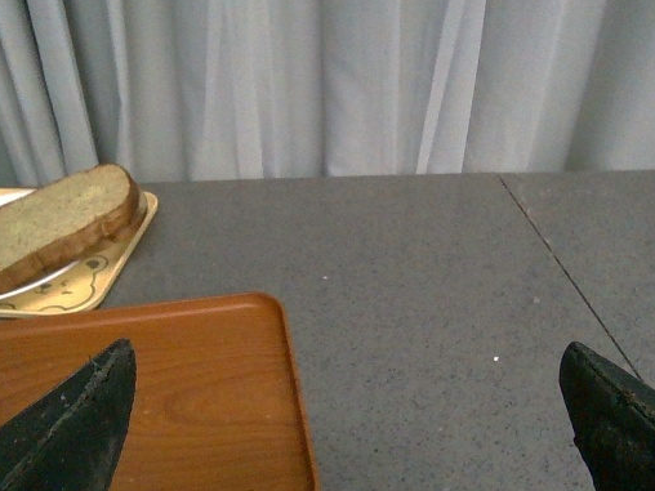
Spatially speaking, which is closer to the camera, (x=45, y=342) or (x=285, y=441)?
(x=285, y=441)

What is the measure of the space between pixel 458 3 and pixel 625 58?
24.5cm

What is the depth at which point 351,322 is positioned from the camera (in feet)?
1.507

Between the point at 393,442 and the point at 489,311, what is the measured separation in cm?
17.3

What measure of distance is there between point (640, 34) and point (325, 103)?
0.382m

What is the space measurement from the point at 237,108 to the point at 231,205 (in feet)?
0.391

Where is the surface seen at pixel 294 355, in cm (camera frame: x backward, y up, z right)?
(-41.8, -8.9, -2.7)

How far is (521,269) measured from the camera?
0.530 metres

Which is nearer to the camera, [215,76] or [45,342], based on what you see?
[45,342]

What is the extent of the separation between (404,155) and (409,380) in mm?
354

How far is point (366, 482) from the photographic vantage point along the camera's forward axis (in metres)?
0.336

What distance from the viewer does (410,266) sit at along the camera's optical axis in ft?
1.743

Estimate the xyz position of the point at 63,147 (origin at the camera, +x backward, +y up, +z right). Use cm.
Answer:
(-65.2, 12.8, -34.4)

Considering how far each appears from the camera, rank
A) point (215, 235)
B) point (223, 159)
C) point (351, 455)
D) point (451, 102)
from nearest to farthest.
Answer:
point (351, 455) → point (215, 235) → point (451, 102) → point (223, 159)

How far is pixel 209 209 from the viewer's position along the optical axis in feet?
2.048

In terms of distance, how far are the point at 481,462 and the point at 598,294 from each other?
0.238 meters

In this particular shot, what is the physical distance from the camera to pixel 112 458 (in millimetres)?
89

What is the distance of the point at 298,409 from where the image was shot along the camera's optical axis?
1.244 ft

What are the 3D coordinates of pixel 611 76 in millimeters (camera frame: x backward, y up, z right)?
(-660, 215, 361)

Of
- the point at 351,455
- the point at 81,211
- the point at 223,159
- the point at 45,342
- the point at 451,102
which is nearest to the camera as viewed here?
the point at 351,455

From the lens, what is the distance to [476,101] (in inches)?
25.22

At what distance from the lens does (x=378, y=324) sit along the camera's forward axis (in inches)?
18.06

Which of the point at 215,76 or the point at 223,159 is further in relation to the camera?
the point at 223,159
